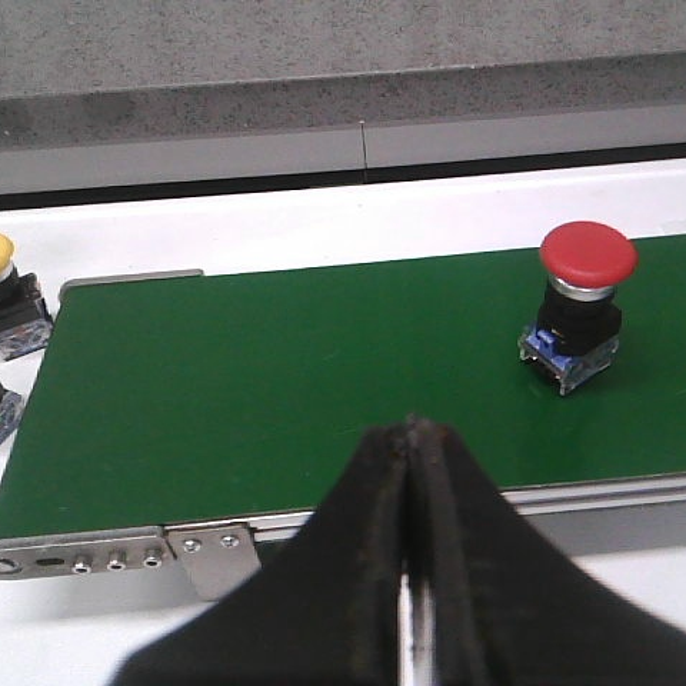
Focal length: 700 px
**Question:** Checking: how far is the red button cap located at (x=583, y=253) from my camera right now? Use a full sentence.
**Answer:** The red button cap located at (x=583, y=253) has a depth from the camera of 11.8 inches.

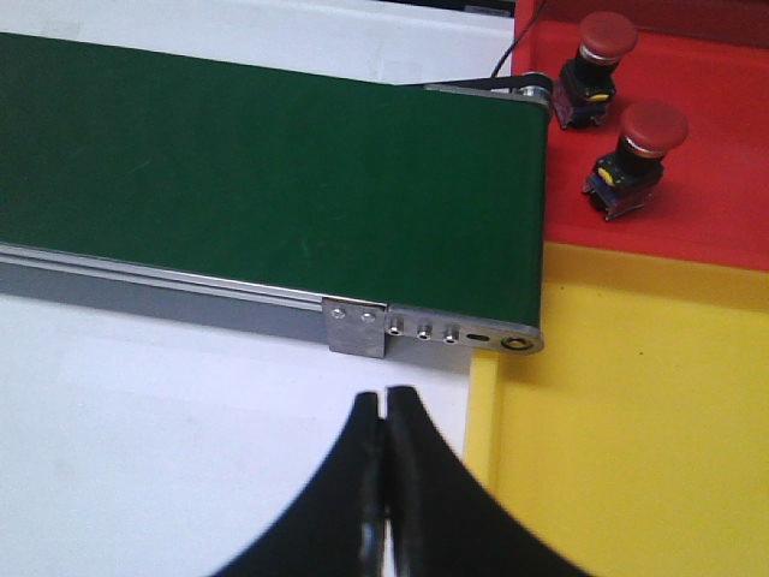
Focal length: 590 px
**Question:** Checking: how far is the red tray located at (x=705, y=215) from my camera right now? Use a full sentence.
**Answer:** The red tray located at (x=705, y=215) has a depth from the camera of 16.1 inches.

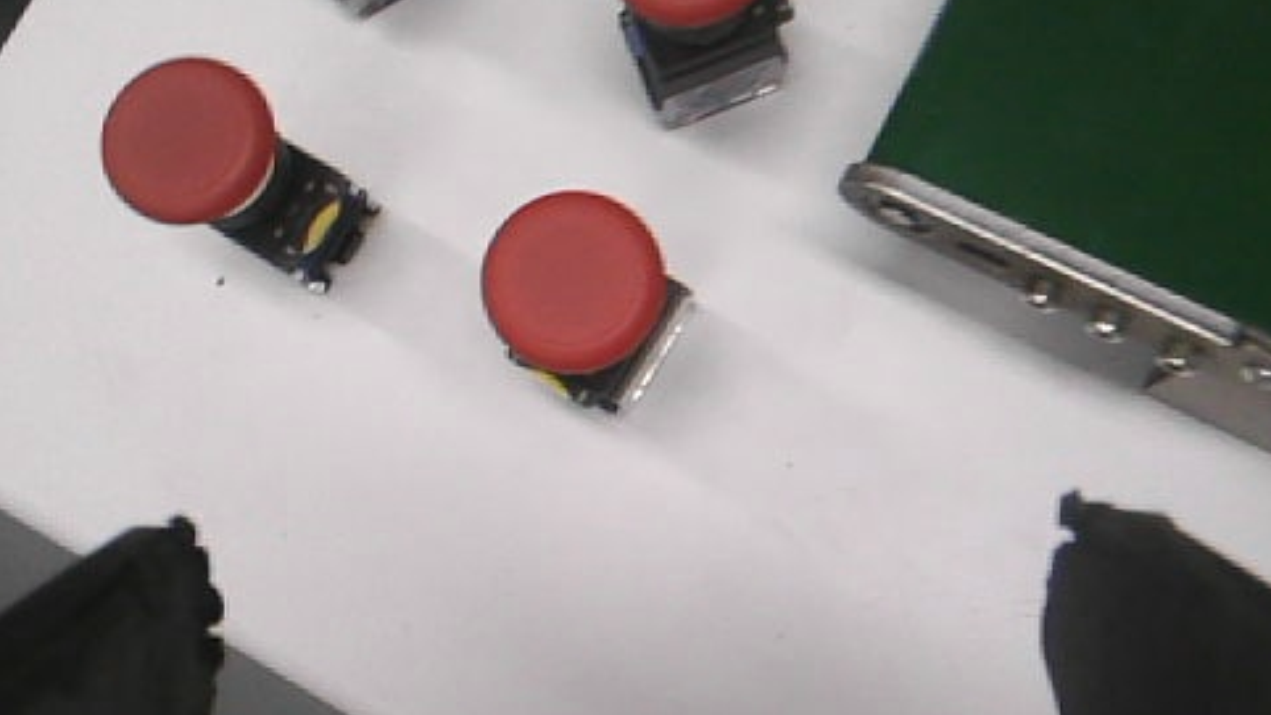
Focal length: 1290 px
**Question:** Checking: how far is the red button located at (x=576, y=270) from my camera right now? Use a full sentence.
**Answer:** The red button located at (x=576, y=270) has a depth from the camera of 10.4 inches.

